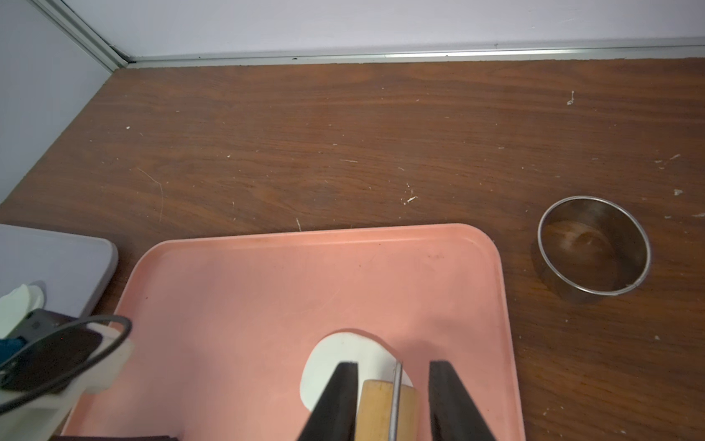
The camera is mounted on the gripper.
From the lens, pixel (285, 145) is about 388 millimeters away.
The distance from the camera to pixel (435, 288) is 244 millimeters.
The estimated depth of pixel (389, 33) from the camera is 387 millimeters.
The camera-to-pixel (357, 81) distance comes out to 410 millimeters.
